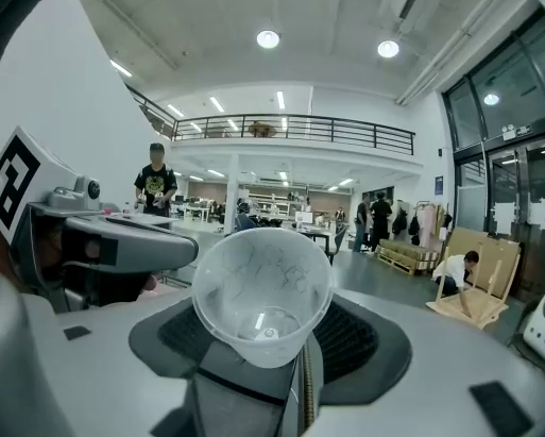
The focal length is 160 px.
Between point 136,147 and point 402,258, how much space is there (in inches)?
207.68

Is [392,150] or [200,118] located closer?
[392,150]

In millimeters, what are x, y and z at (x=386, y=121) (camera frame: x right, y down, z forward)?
(3434, -2821, 3789)

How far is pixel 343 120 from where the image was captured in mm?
3827

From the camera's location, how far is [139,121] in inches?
76.00

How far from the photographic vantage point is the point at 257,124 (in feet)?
14.22

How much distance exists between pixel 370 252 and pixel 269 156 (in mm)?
3841

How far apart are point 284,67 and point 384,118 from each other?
3.39 metres

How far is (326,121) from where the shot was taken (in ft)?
13.35

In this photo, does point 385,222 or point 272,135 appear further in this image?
point 272,135

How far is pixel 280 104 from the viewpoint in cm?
584.3

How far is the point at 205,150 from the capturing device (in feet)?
13.68

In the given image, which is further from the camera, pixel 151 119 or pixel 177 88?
pixel 177 88

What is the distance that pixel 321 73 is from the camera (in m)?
3.68

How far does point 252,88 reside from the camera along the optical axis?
5.02m

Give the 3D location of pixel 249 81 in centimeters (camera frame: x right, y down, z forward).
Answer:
(-69.6, -429.0, 403.4)

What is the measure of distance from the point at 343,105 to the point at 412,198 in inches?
133.87
